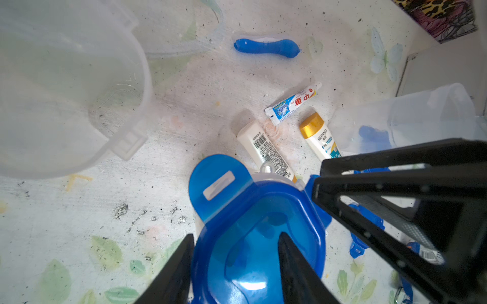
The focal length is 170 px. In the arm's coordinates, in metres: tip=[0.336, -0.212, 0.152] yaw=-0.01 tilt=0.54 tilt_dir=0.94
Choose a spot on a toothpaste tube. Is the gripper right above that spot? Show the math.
Toothpaste tube: pixel (281, 110)
Spot straight below the gripper: (203, 184)
Offset right in the image ≈ 0.114 m
Offset up in the image ≈ 0.096 m
Image right, in the arm's axes = (cos(yaw), sin(yaw)) = (cos(-0.01), sin(-0.01)) = (1.000, -0.010)
Image up, in the arm's axes = (-sin(yaw), cos(yaw)) = (0.010, 1.000)
Move = offset right · image right + offset up · image up = 0.114 · (1.000, -0.010) + 0.096 · (0.010, 1.000) = (0.115, 0.095) m
Goal = tip + move = (0.336, -0.212) + (0.115, 0.095) = (0.451, -0.117) m
Distance to move = √(0.115² + 0.095²) = 0.149 m
Lined up (within 0.02 m)? 0.149 ≥ 0.02, so no
